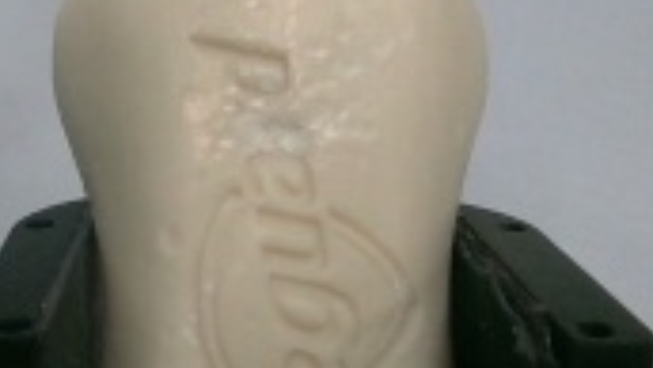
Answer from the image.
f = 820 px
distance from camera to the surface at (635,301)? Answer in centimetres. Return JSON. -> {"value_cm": 21.4}
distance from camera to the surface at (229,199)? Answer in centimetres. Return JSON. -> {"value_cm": 7.8}
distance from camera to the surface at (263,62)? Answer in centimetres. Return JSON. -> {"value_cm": 8.0}
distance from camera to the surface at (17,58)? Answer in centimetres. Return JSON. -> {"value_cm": 20.4}
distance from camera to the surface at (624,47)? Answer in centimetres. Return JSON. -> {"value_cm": 23.8}
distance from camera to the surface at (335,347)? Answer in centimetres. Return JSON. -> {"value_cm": 7.7}
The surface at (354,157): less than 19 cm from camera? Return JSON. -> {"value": true}
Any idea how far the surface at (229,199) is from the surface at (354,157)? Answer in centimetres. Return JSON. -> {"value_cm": 1.3}
